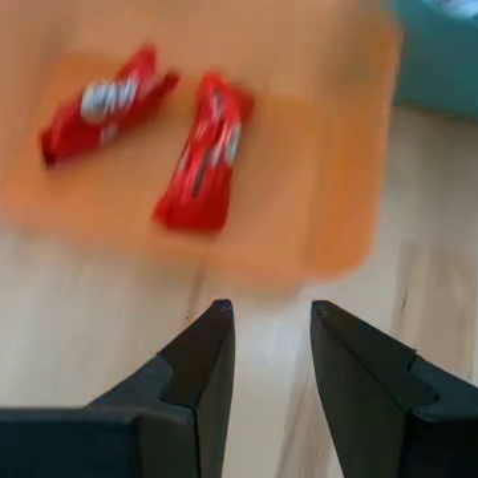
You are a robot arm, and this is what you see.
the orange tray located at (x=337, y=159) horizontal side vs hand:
Right.
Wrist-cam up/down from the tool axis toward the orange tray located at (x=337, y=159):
Up.
